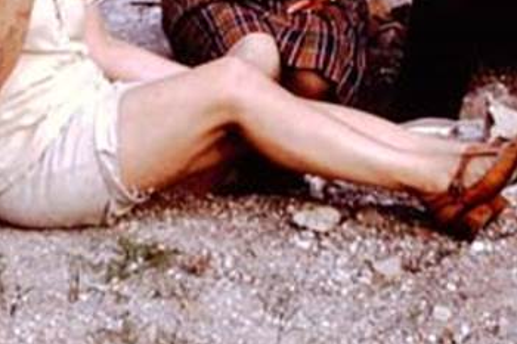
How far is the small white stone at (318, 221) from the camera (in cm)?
354.9
